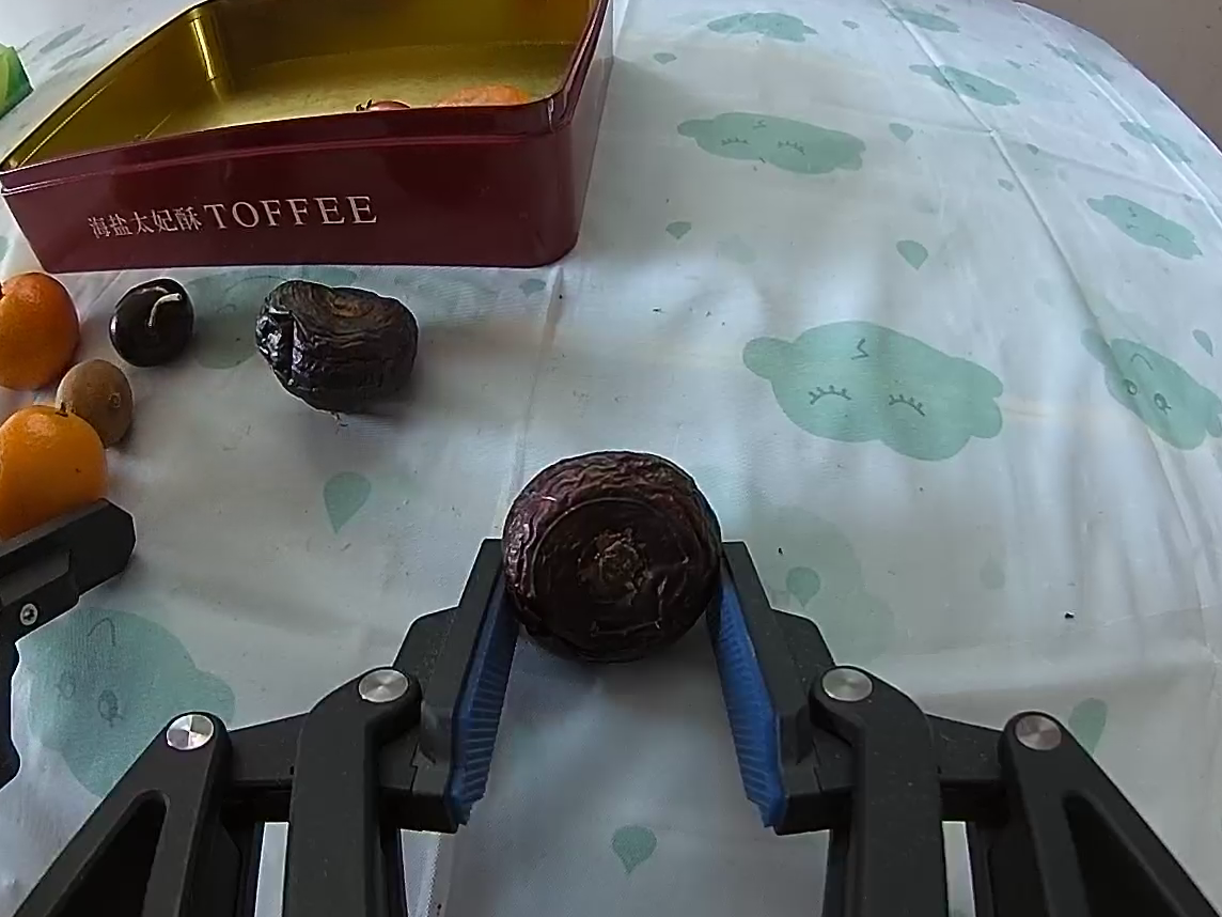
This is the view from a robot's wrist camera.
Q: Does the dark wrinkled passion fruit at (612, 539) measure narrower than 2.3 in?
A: Yes.
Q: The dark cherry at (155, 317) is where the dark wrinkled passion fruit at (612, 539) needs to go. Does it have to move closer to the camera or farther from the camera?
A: Farther.
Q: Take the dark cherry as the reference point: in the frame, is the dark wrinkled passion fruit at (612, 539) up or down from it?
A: Down.
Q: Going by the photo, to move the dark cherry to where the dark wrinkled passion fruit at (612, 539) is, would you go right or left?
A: Right.
